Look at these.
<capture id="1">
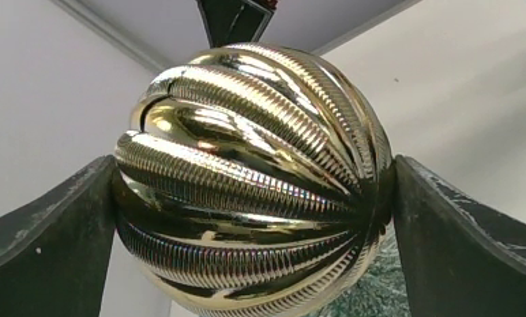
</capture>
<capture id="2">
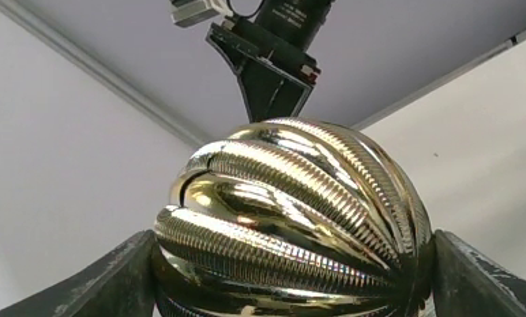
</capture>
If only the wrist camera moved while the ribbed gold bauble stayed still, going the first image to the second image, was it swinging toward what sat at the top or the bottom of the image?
the top
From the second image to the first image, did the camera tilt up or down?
down
